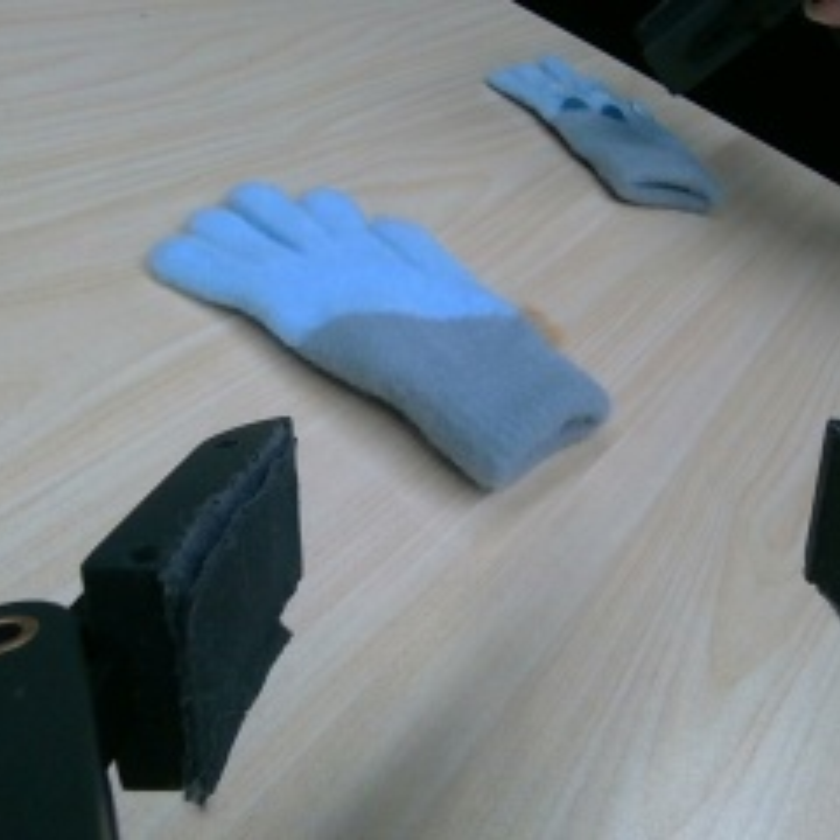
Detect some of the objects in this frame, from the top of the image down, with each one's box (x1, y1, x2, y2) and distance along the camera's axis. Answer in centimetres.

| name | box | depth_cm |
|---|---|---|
| blue gray knit glove | [486, 56, 721, 214] | 34.8 |
| blue gray knit glove | [150, 182, 609, 490] | 21.6 |

